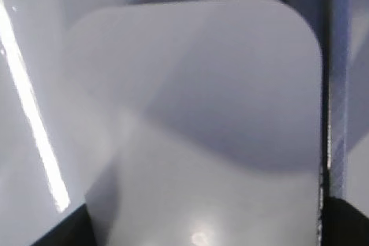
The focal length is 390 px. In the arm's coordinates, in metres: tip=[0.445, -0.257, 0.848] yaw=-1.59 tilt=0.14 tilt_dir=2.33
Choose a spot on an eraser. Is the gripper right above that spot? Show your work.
Eraser: pixel (214, 165)
Going straight down, the gripper lands at: (211, 223)
Gap right in the image ≈ 0.001 m
Gap up in the image ≈ 0.031 m
Image right, in the arm's axes = (cos(yaw), sin(yaw)) = (cos(-1.59), sin(-1.59)) = (-0.019, -1.000)
Image up, in the arm's axes = (-sin(yaw), cos(yaw)) = (1.000, -0.019)
Move = gap right × image right + gap up × image up = 0.001 × (-0.019, -1.000) + 0.031 × (1.000, -0.019) = (0.031, -0.002) m
Target = tip + move = (0.445, -0.257) + (0.031, -0.002) = (0.476, -0.259) m
Distance to move = √(0.031² + (-0.002)²) = 0.031 m
Lined up (within 0.02 m)? 0.031 ≥ 0.02, so no
